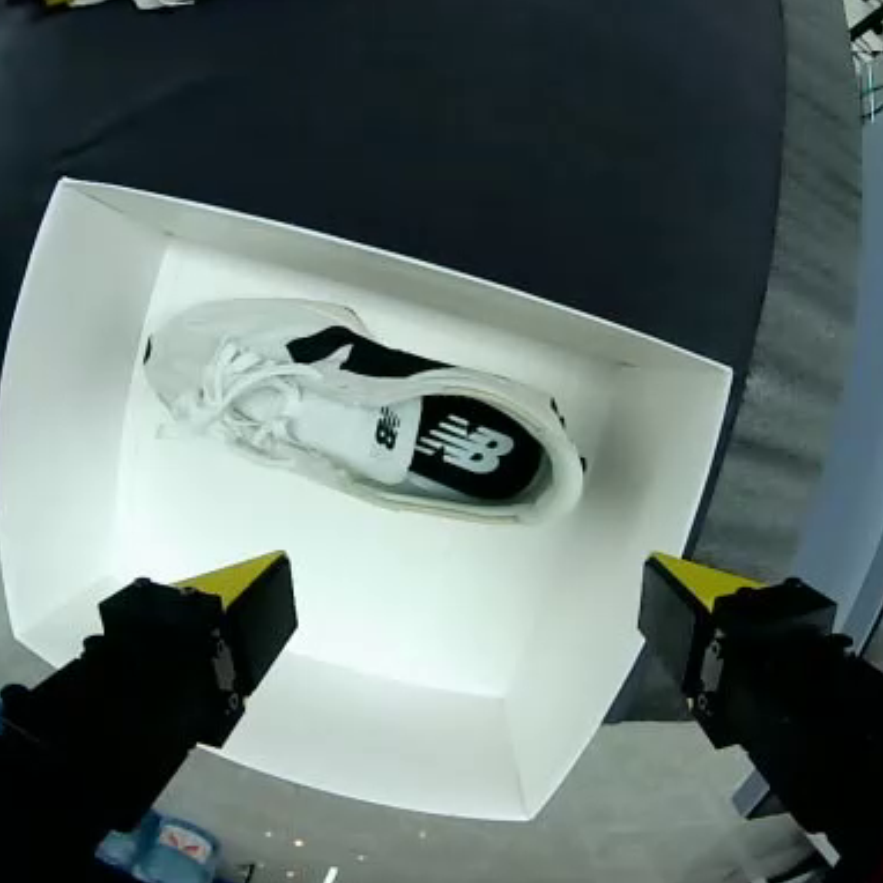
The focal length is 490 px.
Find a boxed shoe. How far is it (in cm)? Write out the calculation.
Pixel: (357, 424)
Opposite edges: (336, 489), (390, 348)
Size in pixels = √((390 − 336)² + (489 − 348)²) = 151 px
Actual size ≈ 8.6 cm
Distance from the camera = focal length × actual size ÷ size in pixels = 490 × 8.6 ÷ 151 = 27.9 cm
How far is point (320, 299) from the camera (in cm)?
33.5
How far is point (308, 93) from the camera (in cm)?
33.0
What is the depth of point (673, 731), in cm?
37.8
